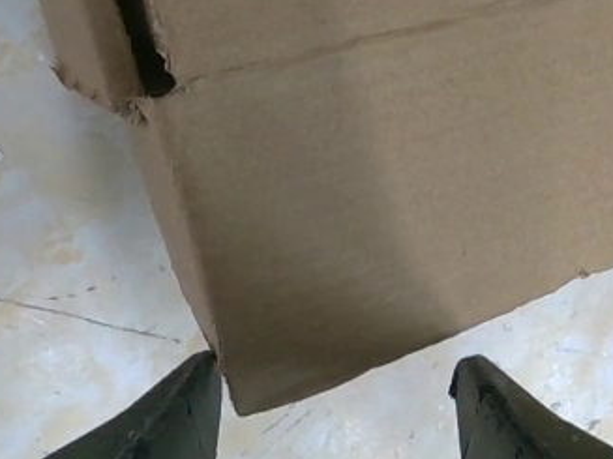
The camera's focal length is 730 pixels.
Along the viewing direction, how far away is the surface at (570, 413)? Somewhere near 29cm.
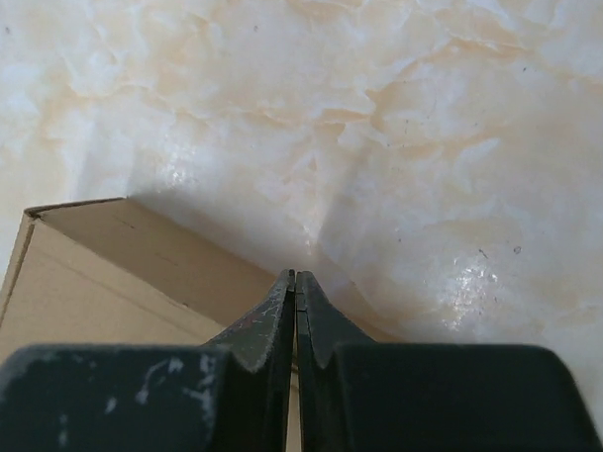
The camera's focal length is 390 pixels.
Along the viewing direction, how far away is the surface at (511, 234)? Somewhere near 17cm.
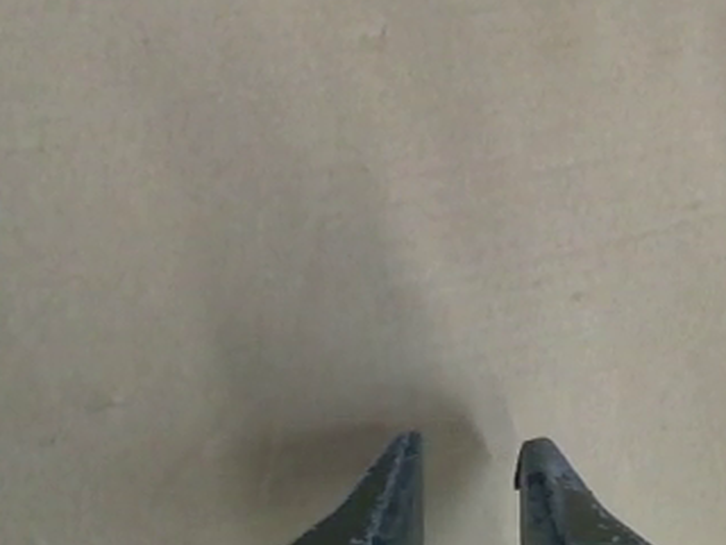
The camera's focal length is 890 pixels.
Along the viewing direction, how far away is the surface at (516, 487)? Somewhere near 16cm.
